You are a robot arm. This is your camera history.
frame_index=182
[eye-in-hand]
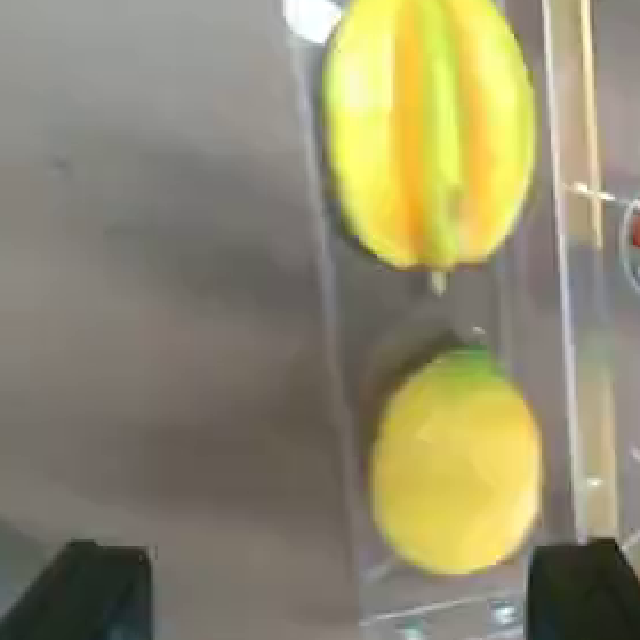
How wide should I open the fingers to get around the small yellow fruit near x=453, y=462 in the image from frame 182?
63mm
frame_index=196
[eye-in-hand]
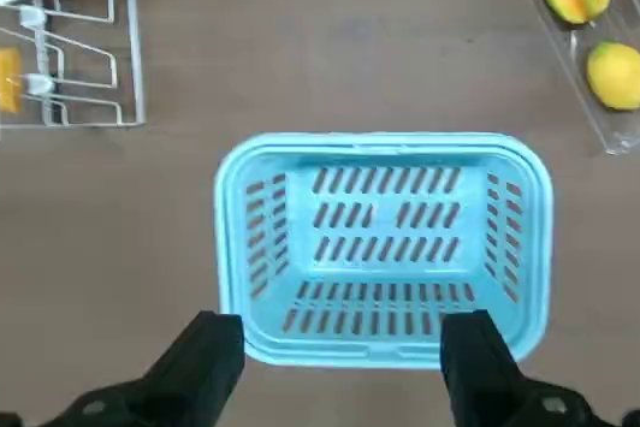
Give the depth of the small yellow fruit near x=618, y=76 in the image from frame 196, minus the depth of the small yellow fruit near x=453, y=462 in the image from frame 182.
220mm
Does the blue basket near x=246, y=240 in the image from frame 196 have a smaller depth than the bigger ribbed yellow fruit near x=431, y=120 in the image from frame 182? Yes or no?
No
